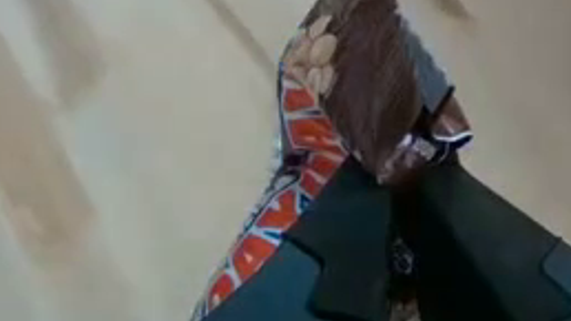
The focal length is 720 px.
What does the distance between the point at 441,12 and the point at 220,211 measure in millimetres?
118

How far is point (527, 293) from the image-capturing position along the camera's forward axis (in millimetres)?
66

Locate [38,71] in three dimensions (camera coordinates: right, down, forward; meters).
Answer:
(-0.116, -0.043, 0.347)

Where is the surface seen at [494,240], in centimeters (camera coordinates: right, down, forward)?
(2.2, 0.8, 7.6)

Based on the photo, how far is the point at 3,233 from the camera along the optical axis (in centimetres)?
35.1

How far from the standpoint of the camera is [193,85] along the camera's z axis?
30.6cm

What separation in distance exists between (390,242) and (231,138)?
0.717 ft

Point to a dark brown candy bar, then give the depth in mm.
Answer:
(355, 71), 102 mm

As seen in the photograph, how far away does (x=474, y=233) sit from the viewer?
0.08 metres

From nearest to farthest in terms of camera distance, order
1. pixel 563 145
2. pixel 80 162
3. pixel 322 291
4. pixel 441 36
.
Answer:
pixel 322 291
pixel 563 145
pixel 441 36
pixel 80 162

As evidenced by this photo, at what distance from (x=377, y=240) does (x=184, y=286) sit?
23.5 centimetres

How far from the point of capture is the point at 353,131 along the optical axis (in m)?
0.10

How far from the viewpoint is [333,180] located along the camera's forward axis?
0.09 meters

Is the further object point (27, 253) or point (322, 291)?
point (27, 253)

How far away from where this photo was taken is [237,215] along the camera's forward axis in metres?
0.29

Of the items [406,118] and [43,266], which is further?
[43,266]

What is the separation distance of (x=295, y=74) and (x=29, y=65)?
0.27 m

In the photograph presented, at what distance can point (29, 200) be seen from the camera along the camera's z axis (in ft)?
1.13
